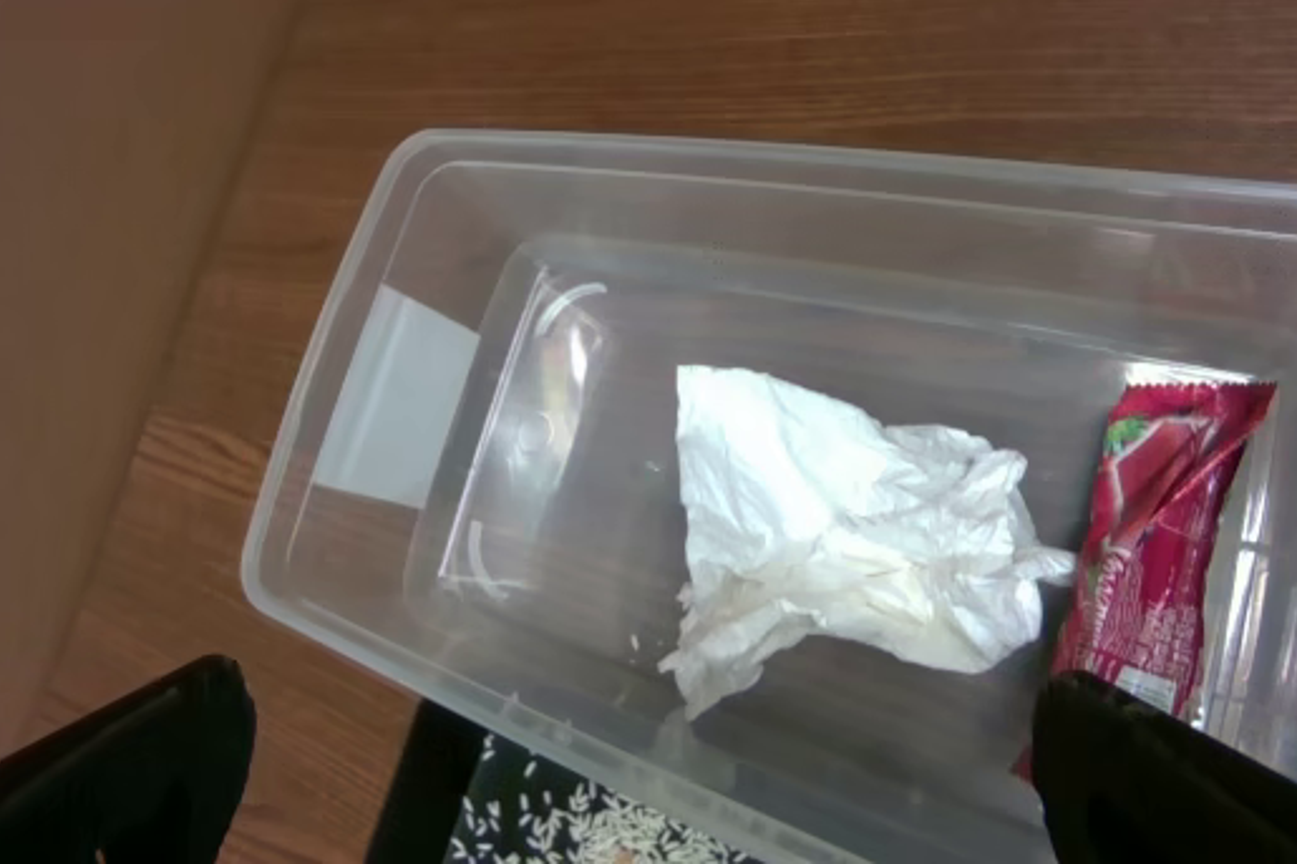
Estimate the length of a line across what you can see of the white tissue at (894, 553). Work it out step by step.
True size ≈ 12.1 cm
Opposite edges: (688, 541), (1070, 564)
Apparent size = √((1070 - 688)² + (564 - 541)²) = 383 px
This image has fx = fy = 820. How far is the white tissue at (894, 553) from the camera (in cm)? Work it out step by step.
Depth = focal length · true size / apparent size = 820 · 12.1 / 383 = 25.9 cm
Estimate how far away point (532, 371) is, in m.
0.38
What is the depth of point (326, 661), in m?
0.40
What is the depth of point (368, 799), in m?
0.37
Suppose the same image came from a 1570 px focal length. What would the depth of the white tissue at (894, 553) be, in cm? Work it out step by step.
Depth = focal length · true size / apparent size = 1570 · 12.1 / 383 = 49.6 cm
